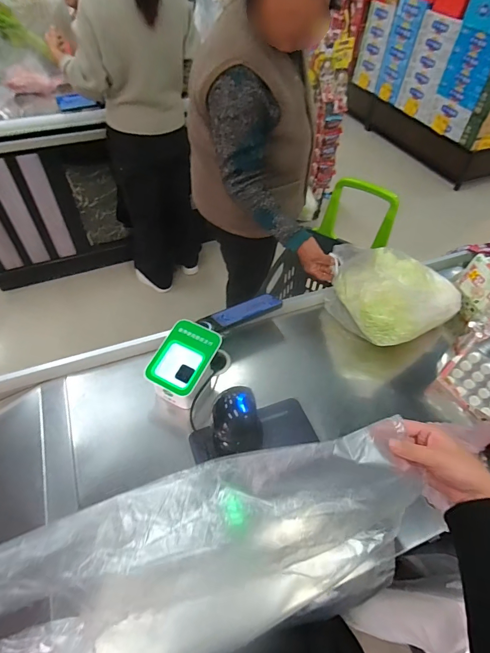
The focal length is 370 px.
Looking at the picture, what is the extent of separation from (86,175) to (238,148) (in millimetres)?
1301

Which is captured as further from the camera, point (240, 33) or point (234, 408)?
point (240, 33)

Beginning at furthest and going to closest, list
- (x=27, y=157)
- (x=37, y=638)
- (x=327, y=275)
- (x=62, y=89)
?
(x=62, y=89) > (x=27, y=157) > (x=327, y=275) > (x=37, y=638)

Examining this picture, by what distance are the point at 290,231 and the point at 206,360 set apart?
43.4 centimetres

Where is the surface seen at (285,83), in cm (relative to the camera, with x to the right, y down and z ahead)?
(9.5, -57.1, 86.5)

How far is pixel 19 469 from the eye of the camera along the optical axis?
2.193ft

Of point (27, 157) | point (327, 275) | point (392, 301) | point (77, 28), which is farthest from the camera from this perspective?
point (27, 157)

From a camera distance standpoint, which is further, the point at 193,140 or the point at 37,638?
the point at 193,140

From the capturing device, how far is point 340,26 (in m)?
1.791

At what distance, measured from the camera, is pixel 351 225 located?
7.245 feet

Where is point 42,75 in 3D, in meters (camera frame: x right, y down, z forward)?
(-0.987, -1.225, 1.801)

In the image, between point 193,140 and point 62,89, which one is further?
point 62,89

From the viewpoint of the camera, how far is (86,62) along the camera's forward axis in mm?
1311

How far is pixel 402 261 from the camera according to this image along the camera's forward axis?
0.791 metres

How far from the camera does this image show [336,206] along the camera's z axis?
1362mm

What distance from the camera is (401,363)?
895mm

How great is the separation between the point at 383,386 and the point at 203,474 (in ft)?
1.776

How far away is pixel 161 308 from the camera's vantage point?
7.185ft

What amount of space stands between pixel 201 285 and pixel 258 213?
1.173 m

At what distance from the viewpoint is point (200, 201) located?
1196 millimetres

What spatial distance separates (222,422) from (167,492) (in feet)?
0.553

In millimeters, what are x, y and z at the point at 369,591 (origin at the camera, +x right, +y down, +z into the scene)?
(190, 406, 564)

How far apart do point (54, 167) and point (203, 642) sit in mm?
1977
